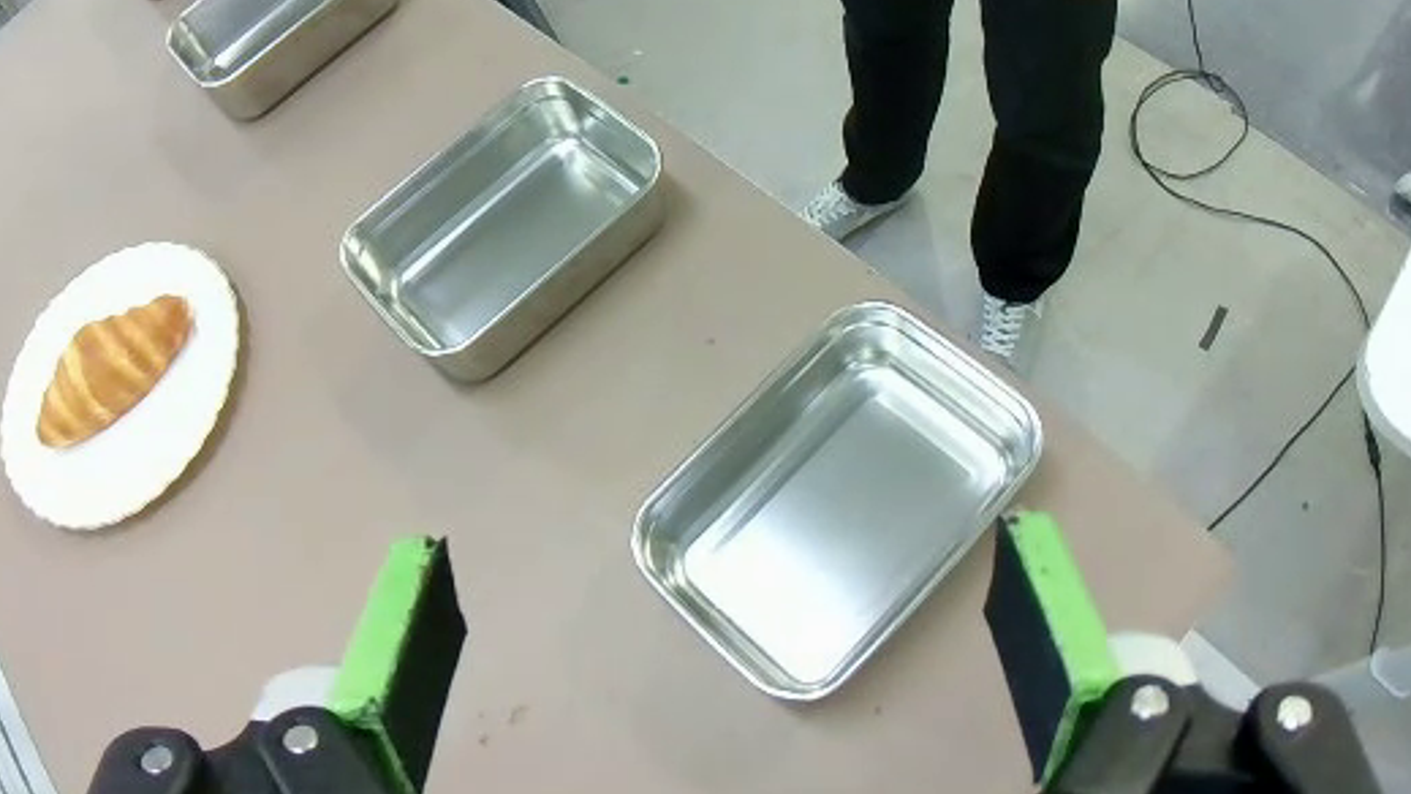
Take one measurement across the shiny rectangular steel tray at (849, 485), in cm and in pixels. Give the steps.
Physical size ≈ 18.8 cm
Edge pixels: (702, 634), (973, 363)
Size in the image = sqrt((973 - 702)^2 + (634 - 363)^2) = 383 px
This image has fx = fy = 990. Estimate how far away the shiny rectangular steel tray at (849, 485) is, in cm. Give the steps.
Distance from the camera = focal length * physical size / size in the image = 990 * 18.8 / 383 = 48.6 cm
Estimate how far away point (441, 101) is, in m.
0.701
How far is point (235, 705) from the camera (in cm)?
49.1
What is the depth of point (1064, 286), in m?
1.501
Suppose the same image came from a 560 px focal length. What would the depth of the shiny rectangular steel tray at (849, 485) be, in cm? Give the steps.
Distance from the camera = focal length * physical size / size in the image = 560 * 18.8 / 383 = 27.5 cm
